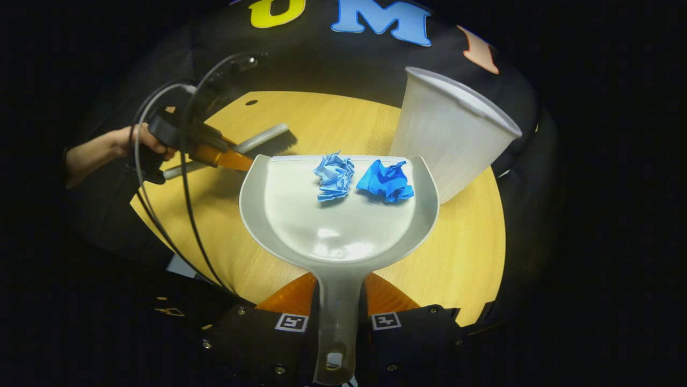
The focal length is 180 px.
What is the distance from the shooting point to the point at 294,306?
0.280 feet

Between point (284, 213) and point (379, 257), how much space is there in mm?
96

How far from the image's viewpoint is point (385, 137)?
1.226ft

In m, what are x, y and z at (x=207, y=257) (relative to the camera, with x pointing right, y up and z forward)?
(-0.228, -0.093, 0.232)

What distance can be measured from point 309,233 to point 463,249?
27.7cm

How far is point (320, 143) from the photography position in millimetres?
356

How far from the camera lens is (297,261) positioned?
12.2 cm

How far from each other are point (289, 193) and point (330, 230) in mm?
59

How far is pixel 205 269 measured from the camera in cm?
22.2

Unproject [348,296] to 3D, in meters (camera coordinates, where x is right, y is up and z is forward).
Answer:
(0.006, -0.063, 0.100)

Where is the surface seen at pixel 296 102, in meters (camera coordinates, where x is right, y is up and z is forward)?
(-0.131, 0.380, 0.444)

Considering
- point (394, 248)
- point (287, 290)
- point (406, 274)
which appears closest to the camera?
point (287, 290)

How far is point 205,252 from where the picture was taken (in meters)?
0.237

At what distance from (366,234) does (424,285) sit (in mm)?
170

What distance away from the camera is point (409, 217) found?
157 millimetres

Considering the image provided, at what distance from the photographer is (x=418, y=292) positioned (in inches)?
8.71

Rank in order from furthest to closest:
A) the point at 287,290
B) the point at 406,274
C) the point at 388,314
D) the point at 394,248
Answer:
the point at 406,274 → the point at 394,248 → the point at 287,290 → the point at 388,314

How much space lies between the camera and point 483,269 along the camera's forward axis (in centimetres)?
23.0

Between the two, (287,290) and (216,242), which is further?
(216,242)

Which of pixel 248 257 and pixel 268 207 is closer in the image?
pixel 268 207

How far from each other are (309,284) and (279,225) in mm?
69

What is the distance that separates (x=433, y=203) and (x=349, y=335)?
13.4cm

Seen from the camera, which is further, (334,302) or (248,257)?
(248,257)
